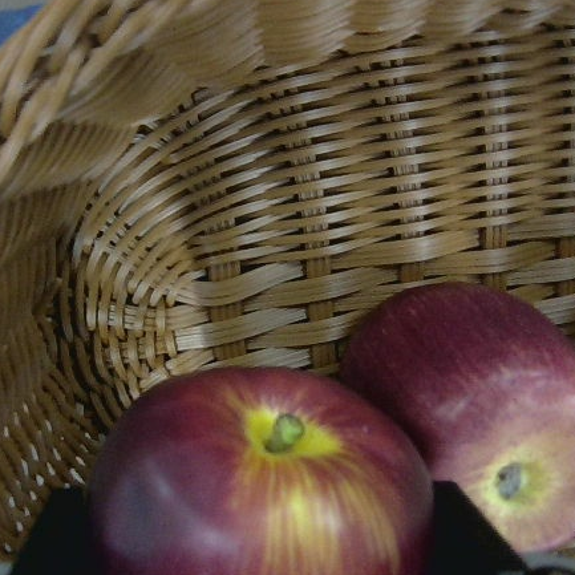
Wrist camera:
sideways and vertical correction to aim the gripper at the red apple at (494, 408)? 0.066 metres to the right / 0.023 metres up
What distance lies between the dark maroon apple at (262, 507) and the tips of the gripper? 0.047 metres
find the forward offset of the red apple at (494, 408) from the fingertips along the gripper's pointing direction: 0.007 metres
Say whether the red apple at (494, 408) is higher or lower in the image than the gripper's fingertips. higher
